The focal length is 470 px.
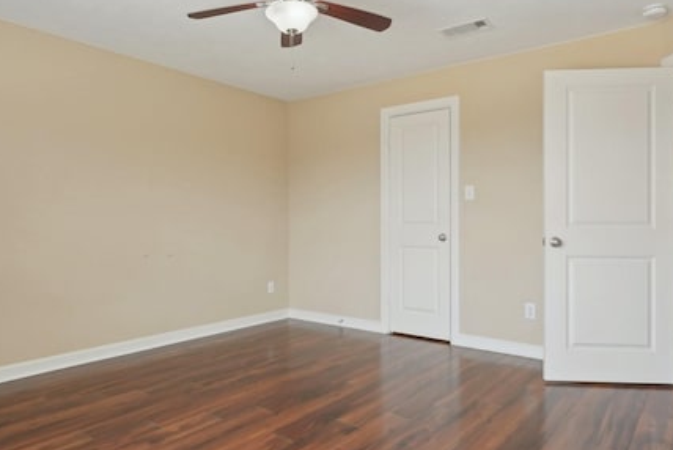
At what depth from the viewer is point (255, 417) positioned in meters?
2.60

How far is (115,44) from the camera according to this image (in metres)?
3.58

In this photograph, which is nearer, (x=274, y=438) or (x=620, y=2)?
(x=274, y=438)

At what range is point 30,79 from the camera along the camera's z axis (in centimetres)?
326

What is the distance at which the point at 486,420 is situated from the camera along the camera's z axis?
254cm

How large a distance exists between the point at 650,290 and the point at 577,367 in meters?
0.68

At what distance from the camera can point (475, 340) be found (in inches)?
156

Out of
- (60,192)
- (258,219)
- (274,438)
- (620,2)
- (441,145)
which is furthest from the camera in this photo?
(258,219)

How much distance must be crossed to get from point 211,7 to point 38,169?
1.67 m

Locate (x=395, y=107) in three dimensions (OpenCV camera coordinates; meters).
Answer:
(0.56, -1.10, 4.43)

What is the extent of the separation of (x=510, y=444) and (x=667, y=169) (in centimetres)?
203

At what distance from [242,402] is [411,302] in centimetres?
202

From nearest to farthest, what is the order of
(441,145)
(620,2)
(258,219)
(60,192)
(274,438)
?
1. (274,438)
2. (620,2)
3. (60,192)
4. (441,145)
5. (258,219)

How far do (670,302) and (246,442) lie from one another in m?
2.72

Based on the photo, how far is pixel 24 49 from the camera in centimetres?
322

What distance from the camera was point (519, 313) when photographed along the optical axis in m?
3.74

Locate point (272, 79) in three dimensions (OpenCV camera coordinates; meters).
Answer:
(-0.60, -1.37, 4.44)

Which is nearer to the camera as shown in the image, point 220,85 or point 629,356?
point 629,356

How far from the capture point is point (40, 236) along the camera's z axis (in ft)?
11.0

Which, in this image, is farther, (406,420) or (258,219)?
(258,219)

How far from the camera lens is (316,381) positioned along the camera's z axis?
3172 millimetres

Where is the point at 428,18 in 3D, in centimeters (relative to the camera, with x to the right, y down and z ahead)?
(61, -136, 308)

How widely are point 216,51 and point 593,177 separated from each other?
2.90m
